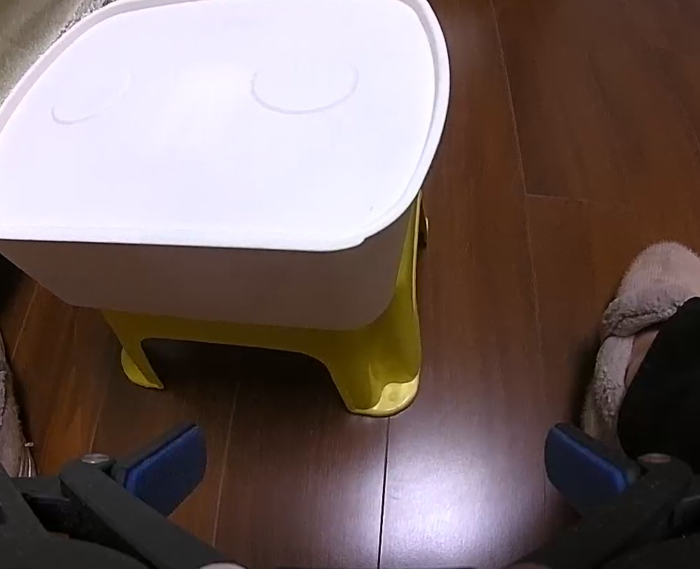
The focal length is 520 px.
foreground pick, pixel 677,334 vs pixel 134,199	pixel 134,199
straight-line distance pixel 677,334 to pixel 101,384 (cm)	53
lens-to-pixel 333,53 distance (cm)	29
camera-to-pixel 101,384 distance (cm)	50
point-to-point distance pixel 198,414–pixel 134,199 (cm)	29
